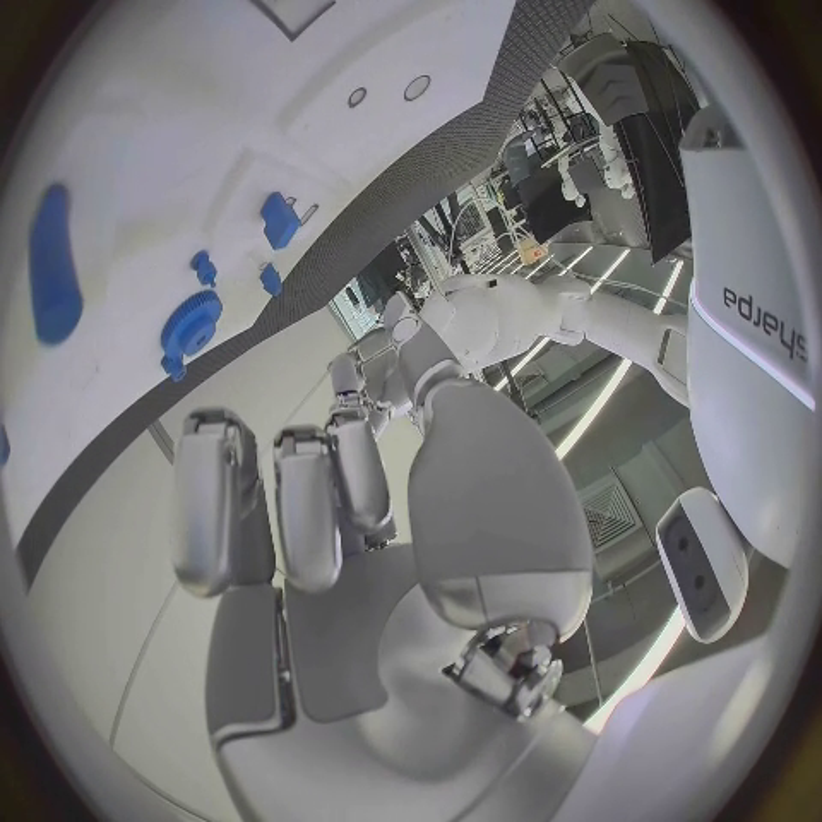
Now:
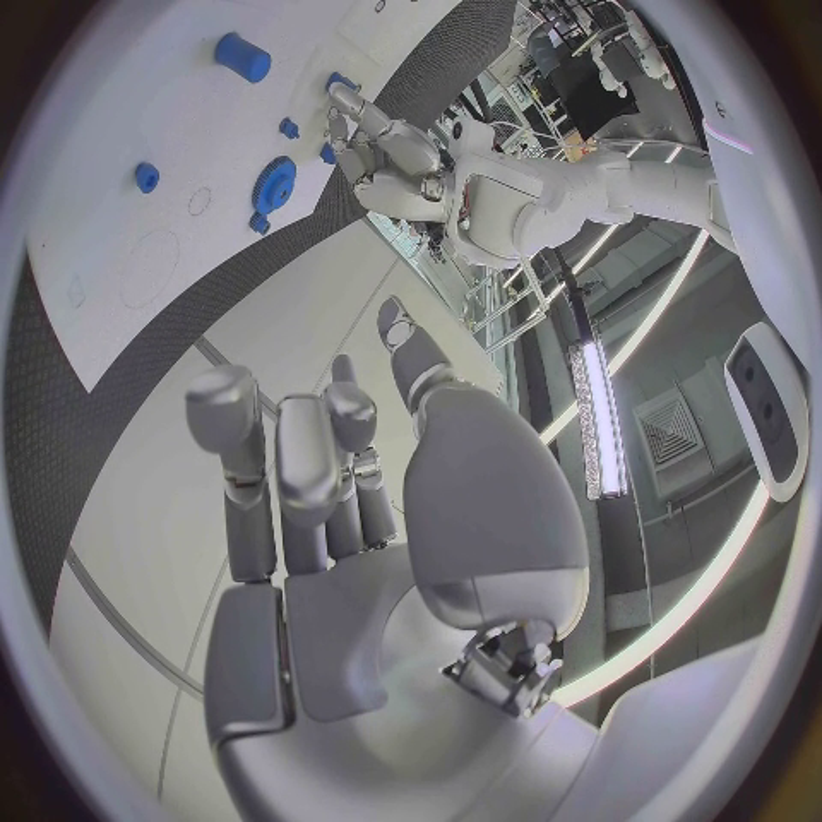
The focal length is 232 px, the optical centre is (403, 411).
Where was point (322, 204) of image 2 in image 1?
[264, 314]
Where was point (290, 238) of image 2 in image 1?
[222, 350]
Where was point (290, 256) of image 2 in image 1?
[224, 361]
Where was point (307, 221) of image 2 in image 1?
[244, 331]
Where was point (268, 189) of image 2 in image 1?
[180, 333]
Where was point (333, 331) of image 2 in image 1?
[272, 412]
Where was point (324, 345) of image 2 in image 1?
[262, 425]
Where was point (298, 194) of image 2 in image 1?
[230, 315]
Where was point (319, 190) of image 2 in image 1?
[259, 305]
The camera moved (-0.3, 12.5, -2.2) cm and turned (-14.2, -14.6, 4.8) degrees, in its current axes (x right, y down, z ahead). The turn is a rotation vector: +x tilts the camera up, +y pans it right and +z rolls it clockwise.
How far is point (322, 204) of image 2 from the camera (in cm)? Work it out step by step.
In image 1: (264, 314)
Lens distortion: too large to triangulate
Estimated depth ≈ 37.1 cm
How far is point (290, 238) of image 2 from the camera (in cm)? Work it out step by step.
In image 1: (222, 350)
Lens distortion: too large to triangulate
Estimated depth ≈ 36.2 cm
